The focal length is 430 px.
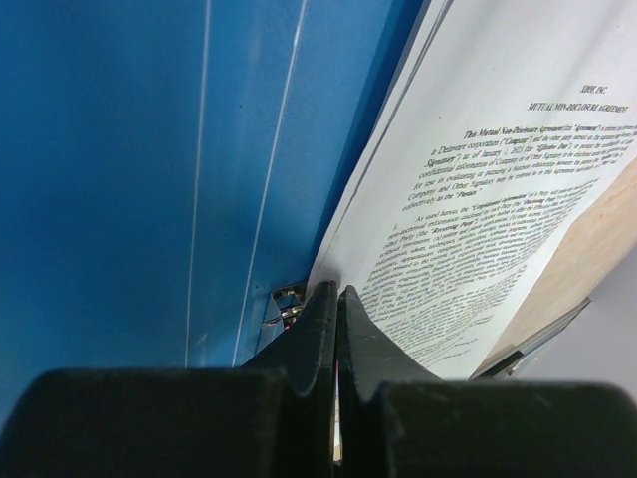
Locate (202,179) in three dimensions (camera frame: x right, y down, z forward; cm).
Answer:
(-2.3, -1.2, 8.6)

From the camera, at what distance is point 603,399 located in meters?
0.03

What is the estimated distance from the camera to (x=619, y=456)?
29 millimetres

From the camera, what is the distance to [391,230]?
145mm

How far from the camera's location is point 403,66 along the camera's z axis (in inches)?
3.83

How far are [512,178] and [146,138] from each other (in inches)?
5.61

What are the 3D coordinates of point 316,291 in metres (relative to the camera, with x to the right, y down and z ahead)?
(-0.001, 0.016, 0.134)

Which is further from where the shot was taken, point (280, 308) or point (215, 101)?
point (280, 308)

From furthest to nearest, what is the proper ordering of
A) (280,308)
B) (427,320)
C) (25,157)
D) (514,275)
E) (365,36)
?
(514,275), (427,320), (280,308), (365,36), (25,157)

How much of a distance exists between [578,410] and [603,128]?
0.20m

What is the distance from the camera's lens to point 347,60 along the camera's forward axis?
89mm

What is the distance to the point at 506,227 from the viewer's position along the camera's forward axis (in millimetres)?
200

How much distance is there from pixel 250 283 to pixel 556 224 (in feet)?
0.65

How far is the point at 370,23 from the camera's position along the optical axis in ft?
0.28

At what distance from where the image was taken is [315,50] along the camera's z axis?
0.08 m

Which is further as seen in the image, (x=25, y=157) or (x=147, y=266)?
(x=147, y=266)

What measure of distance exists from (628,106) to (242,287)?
0.19 meters
